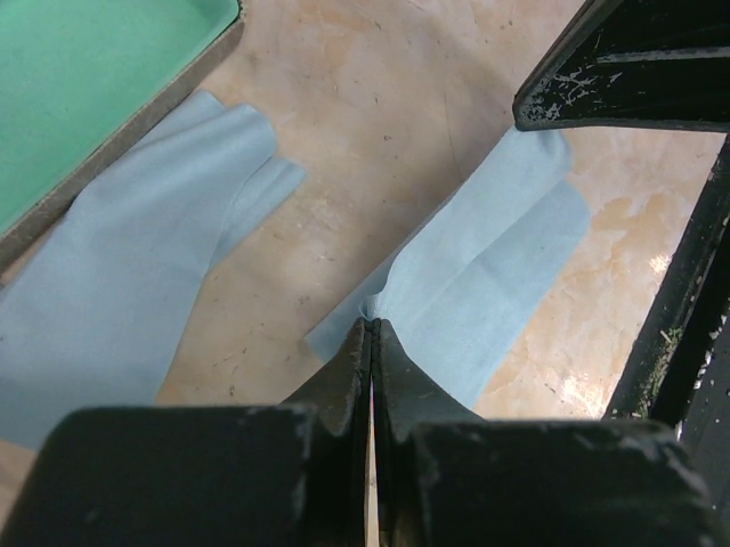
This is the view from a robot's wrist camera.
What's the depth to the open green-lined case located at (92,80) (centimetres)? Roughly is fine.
That's 15 cm.
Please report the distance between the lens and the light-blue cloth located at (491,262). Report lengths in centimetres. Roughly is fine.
Estimated at 20 cm.
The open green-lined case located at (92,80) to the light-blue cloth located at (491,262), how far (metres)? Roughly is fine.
Estimated: 0.17 m.
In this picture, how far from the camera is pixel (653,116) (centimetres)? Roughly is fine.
Approximately 14 cm.
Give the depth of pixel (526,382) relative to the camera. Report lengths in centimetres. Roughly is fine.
Estimated at 20 cm.
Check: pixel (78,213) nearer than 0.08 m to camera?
no
